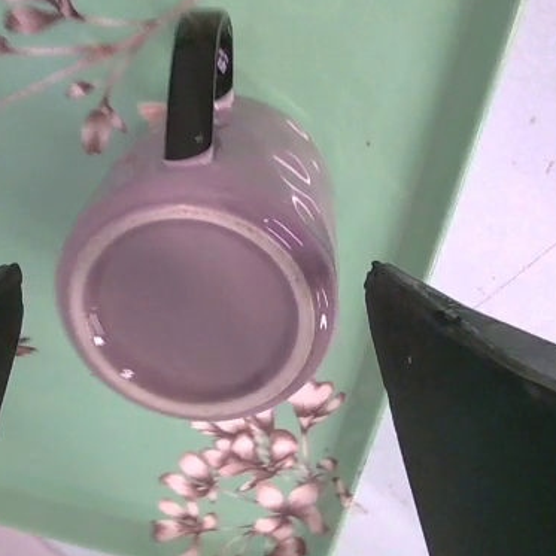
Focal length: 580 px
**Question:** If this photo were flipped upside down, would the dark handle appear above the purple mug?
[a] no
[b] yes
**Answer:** a

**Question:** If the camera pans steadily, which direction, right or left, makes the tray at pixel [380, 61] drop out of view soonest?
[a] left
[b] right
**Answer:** a

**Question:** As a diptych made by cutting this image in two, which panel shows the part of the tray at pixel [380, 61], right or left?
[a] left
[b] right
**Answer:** b

